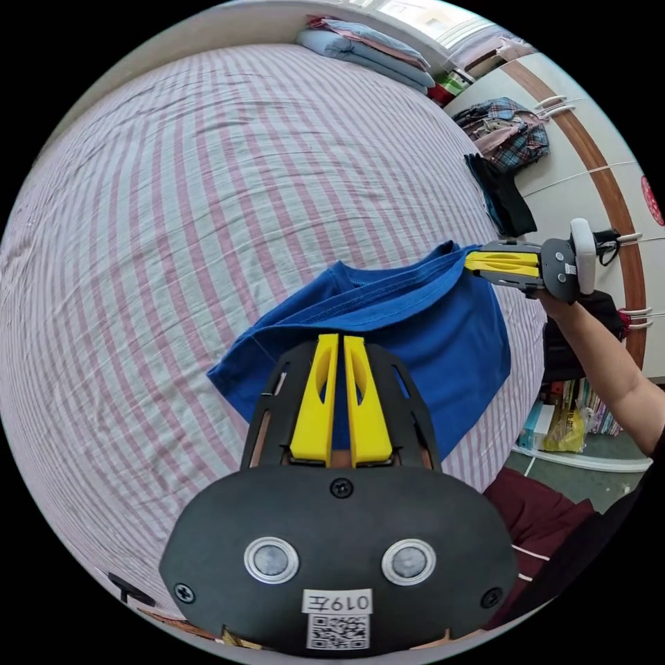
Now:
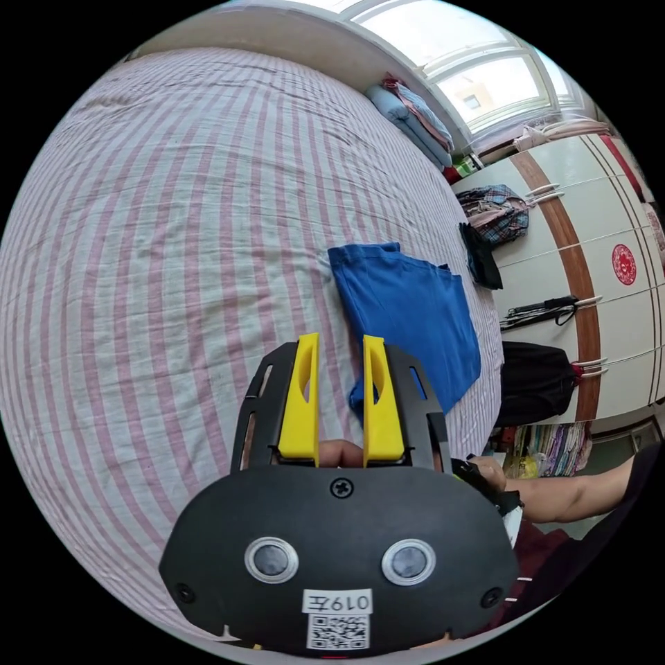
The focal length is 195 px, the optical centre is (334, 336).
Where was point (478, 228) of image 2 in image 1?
[491, 153]
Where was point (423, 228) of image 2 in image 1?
[402, 191]
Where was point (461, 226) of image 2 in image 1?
[468, 159]
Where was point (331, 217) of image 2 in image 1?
[217, 285]
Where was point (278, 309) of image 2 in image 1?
[198, 444]
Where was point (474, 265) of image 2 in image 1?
[495, 212]
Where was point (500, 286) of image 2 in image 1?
[533, 227]
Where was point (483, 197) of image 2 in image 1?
[487, 114]
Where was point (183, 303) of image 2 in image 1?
[139, 460]
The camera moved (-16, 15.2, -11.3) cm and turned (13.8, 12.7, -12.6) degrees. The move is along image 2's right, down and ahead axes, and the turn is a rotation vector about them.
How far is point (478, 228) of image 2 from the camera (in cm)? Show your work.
Same point in image 1: (491, 153)
Lens distortion: too large to triangulate
Depth ≈ 126.2 cm
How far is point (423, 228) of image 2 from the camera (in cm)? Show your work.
Same point in image 1: (402, 191)
Lens distortion: too large to triangulate
Depth ≈ 48.7 cm
